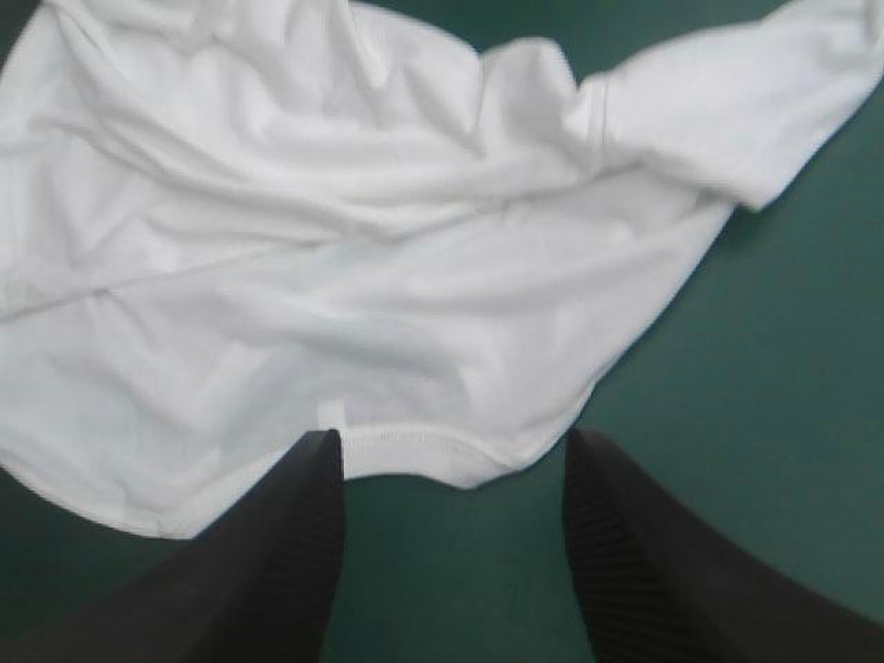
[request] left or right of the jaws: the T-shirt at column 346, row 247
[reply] left
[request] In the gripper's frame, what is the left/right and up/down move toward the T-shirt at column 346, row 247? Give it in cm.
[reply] left 5.6, then down 3.6
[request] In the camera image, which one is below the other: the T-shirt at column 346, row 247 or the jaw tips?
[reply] the jaw tips
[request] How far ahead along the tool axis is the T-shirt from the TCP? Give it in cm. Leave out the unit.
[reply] 26.8
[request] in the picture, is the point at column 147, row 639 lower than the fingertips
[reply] yes
